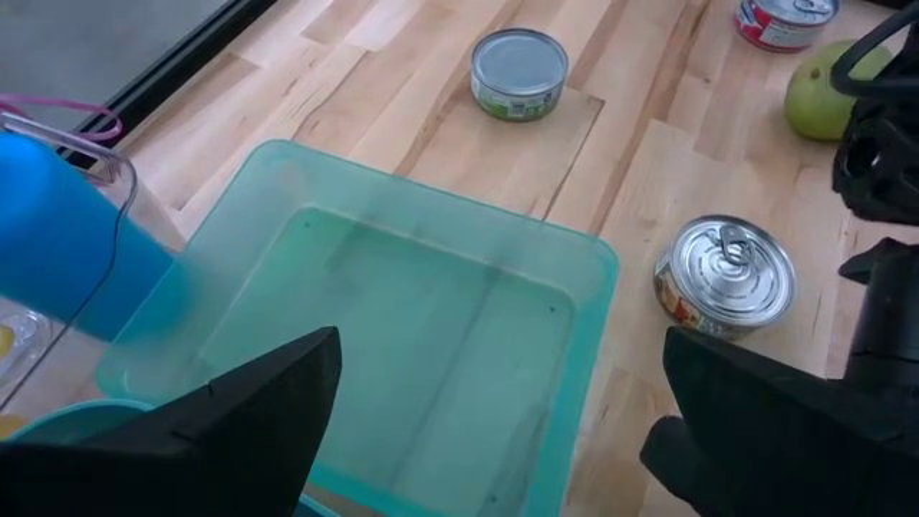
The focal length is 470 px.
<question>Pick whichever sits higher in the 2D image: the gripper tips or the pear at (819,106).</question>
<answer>the pear at (819,106)</answer>
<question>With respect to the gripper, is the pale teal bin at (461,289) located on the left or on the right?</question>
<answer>left</answer>
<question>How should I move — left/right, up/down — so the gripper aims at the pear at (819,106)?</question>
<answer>28.4 cm right; 4.7 cm up</answer>
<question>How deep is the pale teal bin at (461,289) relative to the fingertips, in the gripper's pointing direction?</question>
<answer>22.0 cm</answer>
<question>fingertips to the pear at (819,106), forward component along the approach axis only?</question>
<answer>30.8 cm</answer>
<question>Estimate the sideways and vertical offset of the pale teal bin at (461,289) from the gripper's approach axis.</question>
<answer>1.3 cm left; 8.0 cm down</answer>
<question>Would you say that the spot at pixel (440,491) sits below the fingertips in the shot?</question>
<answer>yes</answer>
